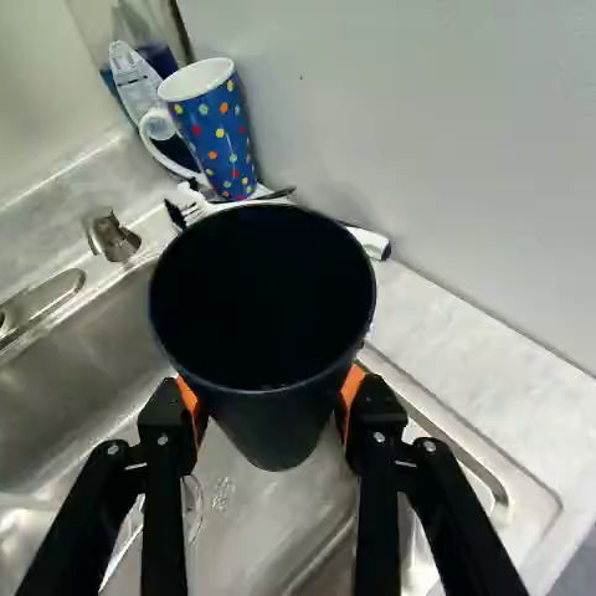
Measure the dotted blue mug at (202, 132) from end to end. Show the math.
Physical size ≈ 12.8 cm
Edges: (144, 143), (248, 124)
Size in the image = √((248 - 144)² + (143 - 124)²) = 106 px
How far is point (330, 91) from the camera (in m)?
0.245
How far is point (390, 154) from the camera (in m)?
0.237
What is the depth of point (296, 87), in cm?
27.3
